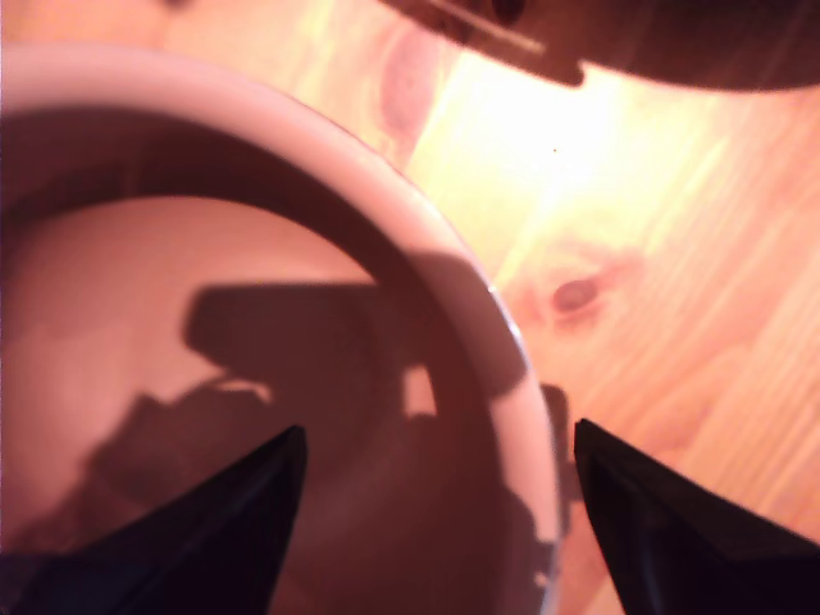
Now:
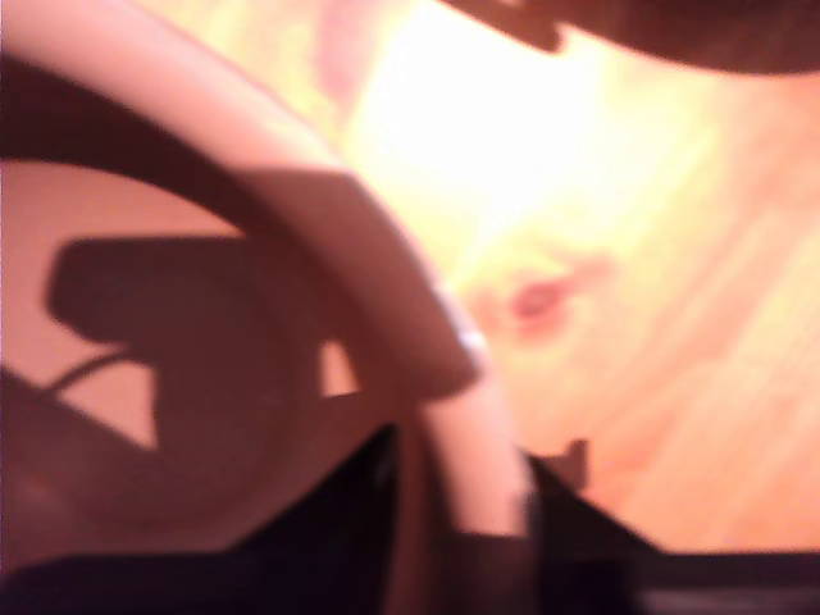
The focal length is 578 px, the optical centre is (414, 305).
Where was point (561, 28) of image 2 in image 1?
[583, 67]
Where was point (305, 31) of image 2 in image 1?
[373, 86]
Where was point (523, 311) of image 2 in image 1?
[563, 306]
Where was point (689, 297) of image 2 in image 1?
[715, 289]
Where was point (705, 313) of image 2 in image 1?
[731, 302]
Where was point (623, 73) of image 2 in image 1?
[638, 99]
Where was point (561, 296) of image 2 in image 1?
[596, 291]
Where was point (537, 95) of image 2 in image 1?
[564, 122]
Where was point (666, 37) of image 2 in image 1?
[675, 66]
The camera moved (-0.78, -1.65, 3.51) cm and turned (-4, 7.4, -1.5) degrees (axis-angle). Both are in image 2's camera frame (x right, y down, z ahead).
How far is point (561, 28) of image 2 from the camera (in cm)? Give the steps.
Same point in image 1: (583, 67)
Lens distortion: small
Without the rotation = (583, 67) rotated by (4, -7.4, 1.5) degrees = (515, 30)
Disparity in x = 515 − 561 = -46 px
Pixels from centre = 515 − 414 = 101 px
Depth = (focal length × move right − pixels from centre × move ahead) ÷ disparity = (578 × (-0.78) − 101 × 3.51) ÷ (-46) = (-450.84 − 354.51) ÷ (-46) = -805.35 ÷ (-46) = 17.5 cm
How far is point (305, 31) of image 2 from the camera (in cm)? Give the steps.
Same point in image 1: (373, 86)
Lens distortion: small
Without the rotation = (373, 86) rotated by (4, -7.4, 1.5) degrees = (301, 32)
Disparity in x = 301 − 305 = -4 px, too small to triangulate
Depth ≈ 16.6 cm
